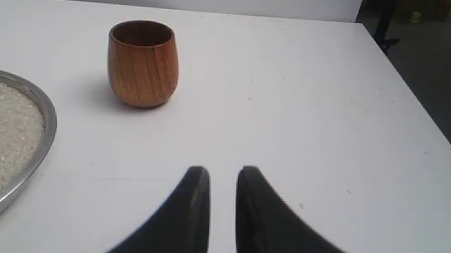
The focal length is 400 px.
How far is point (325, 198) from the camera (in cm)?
36.7
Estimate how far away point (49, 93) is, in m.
0.461
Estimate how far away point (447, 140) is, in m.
0.462
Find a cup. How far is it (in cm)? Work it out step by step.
Location: (142, 63)
Opposite edges: (143, 20), (143, 108)
Size in the image = 108 - 20 = 88 px
Physical size ≈ 9.7 cm
Distance from the camera = focal length × physical size / size in the image = 400 × 9.7 / 88 = 44.1 cm
